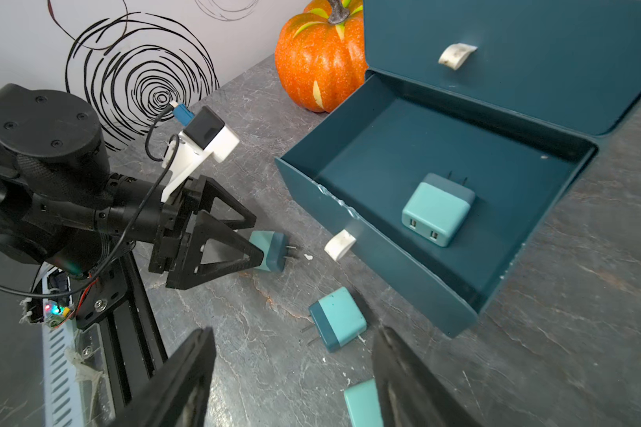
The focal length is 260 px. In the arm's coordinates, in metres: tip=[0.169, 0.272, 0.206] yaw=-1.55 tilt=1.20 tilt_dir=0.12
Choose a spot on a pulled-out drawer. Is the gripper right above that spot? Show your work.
Pulled-out drawer: at (372, 150)
Spot straight below the gripper: (344, 398)
Error right in the picture ~ 0.061 m
Error up in the picture ~ 0.206 m
Picture right, in the arm's axes = (cos(yaw), sin(yaw)) = (cos(-1.55), sin(-1.55)) = (0.021, -1.000)
Picture up, in the arm's axes = (-sin(yaw), cos(yaw)) = (1.000, 0.021)
Move = error right * picture right + error up * picture up = 0.061 * (0.021, -1.000) + 0.206 * (1.000, 0.021) = (0.207, -0.057) m
Target = tip + move = (0.169, 0.272) + (0.207, -0.057) = (0.376, 0.215) m
Distance to move = sqrt(0.207**2 + (-0.057)**2) = 0.215 m
Lined up (within 0.02 m)? 0.215 >= 0.02, so no
